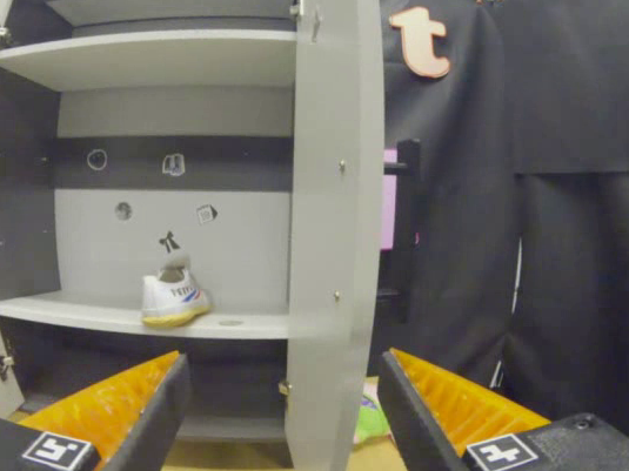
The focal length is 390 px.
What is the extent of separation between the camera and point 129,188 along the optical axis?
689 mm

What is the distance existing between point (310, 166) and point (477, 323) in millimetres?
1043

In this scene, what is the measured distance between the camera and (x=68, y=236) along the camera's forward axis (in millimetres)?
676

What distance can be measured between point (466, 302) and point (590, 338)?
0.442 meters

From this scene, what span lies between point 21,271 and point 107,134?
36.0 centimetres

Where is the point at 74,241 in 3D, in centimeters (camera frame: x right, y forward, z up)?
(-50.2, 68.0, -2.2)

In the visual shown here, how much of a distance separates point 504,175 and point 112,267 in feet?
3.621

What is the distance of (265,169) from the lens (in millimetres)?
734

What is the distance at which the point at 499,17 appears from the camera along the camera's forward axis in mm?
921

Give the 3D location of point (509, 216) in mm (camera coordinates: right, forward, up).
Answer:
(616, 1074, 57)

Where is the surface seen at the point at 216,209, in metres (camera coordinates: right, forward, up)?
(-0.193, 0.729, 0.057)

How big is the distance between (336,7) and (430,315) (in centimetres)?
104.3

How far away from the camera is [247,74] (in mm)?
618

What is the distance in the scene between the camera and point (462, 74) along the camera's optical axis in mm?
983

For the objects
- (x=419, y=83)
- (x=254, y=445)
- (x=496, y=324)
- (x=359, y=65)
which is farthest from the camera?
(x=496, y=324)

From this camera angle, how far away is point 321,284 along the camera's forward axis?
30.4 cm

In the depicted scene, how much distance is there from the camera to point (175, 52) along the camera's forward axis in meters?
0.472

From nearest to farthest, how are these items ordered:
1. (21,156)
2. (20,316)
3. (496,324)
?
(20,316) → (21,156) → (496,324)

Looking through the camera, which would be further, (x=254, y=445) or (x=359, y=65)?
(x=254, y=445)

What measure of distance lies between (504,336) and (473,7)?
4.168 ft

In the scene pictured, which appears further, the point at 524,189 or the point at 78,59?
the point at 524,189

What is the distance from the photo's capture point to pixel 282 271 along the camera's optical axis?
770mm

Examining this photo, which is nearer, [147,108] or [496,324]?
[147,108]
